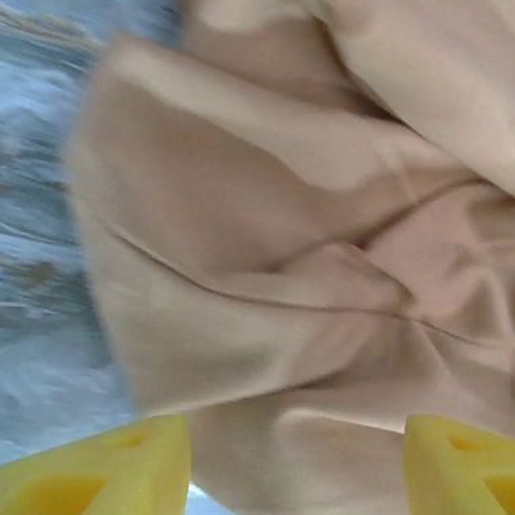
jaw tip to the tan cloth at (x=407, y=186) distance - 6.5 cm
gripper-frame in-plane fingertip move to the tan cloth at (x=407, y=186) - right by 2.6 cm, then up by 3.0 cm
